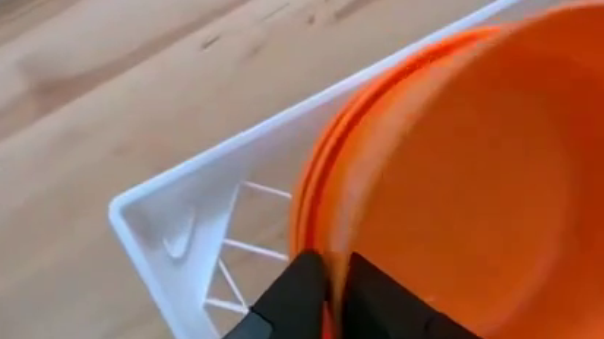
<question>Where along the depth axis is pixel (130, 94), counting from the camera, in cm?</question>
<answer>33</answer>
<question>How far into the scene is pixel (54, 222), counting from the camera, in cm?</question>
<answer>32</answer>
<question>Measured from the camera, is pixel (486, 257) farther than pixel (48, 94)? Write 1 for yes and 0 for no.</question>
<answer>0</answer>
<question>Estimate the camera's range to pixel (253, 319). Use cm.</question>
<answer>7</answer>
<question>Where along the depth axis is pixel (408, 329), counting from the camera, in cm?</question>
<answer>7</answer>
